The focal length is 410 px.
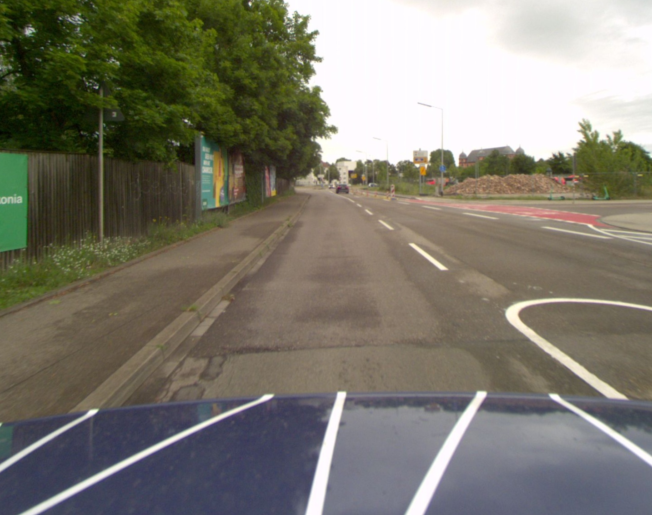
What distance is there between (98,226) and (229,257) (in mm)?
2479

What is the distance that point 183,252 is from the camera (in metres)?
9.56

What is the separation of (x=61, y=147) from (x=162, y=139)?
1733mm

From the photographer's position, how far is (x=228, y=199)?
1707 centimetres

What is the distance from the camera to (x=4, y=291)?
19.0ft

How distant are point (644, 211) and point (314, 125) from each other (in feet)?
66.4

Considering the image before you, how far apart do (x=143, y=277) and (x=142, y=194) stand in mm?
3684

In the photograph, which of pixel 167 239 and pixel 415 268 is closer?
pixel 415 268

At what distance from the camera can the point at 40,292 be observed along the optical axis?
587cm

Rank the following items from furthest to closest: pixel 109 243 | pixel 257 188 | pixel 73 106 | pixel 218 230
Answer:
pixel 257 188 > pixel 218 230 > pixel 109 243 > pixel 73 106

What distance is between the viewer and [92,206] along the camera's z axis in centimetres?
847

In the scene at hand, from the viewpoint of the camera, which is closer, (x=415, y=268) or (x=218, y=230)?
(x=415, y=268)

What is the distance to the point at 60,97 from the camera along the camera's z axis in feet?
22.6

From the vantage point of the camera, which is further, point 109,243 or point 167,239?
point 167,239

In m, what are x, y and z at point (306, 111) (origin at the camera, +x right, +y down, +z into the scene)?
(-1.07, -8.01, 21.74)

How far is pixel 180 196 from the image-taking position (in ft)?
39.9

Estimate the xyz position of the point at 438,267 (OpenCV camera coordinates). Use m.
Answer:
(2.38, 0.16, 8.75)

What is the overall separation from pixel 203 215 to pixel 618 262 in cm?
1182

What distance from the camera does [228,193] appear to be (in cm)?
1699

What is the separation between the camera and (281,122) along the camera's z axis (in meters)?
21.2

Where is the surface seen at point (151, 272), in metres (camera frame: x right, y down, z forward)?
(-3.06, 0.22, 7.60)

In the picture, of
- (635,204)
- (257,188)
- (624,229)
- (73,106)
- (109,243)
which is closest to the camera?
(73,106)

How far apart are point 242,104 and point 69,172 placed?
8670 millimetres
